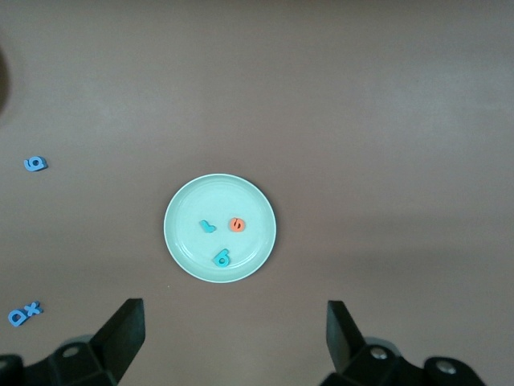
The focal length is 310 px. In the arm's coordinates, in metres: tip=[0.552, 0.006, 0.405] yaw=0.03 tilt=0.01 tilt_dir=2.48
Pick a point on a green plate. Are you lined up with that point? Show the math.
Green plate: pixel (250, 202)
Going straight down, the gripper lands at: (252, 203)
Error right in the picture ≈ -0.004 m
Error up in the picture ≈ 0.002 m
Picture right, in the arm's axes = (cos(yaw), sin(yaw)) = (cos(0.03), sin(0.03)) = (1.000, 0.030)
Picture up, in the arm's axes = (-sin(yaw), cos(yaw)) = (-0.030, 1.000)
Move = error right × picture right + error up × picture up = -0.004 × (1.000, 0.030) + 0.002 × (-0.030, 1.000) = (-0.004, 0.002) m
Goal = tip + move = (0.552, 0.006) + (-0.004, 0.002) = (0.548, 0.008) m
Length of the move = √((-0.004)² + 0.002²) = 0.004 m
Lined up (within 0.02 m)? 0.004 < 0.02, so yes
